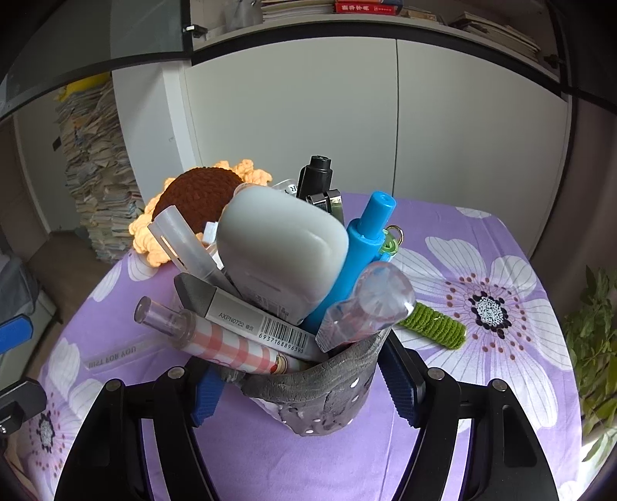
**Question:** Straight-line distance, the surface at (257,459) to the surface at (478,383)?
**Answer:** 16.5 centimetres

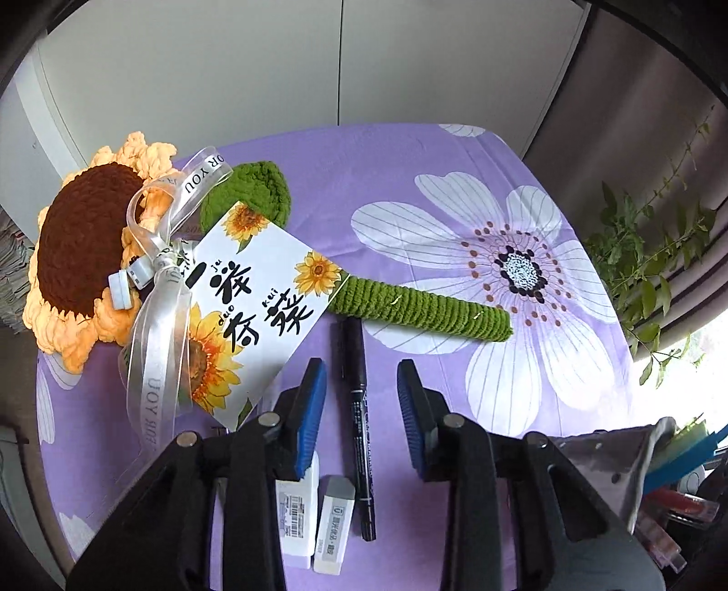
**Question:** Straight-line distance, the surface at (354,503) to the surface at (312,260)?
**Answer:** 13.8 centimetres

